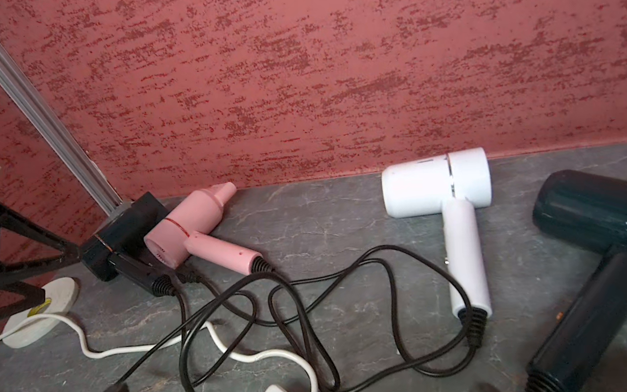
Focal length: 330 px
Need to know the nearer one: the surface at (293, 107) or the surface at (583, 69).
The surface at (583, 69) is nearer the lens.
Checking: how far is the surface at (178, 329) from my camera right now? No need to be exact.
Roughly 41 cm from the viewpoint.
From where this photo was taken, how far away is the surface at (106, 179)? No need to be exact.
Around 78 cm.
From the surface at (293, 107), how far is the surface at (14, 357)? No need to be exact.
Roughly 56 cm in a straight line.
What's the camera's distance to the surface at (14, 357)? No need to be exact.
Close to 48 cm.
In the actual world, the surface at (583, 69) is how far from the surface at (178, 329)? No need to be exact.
About 58 cm.
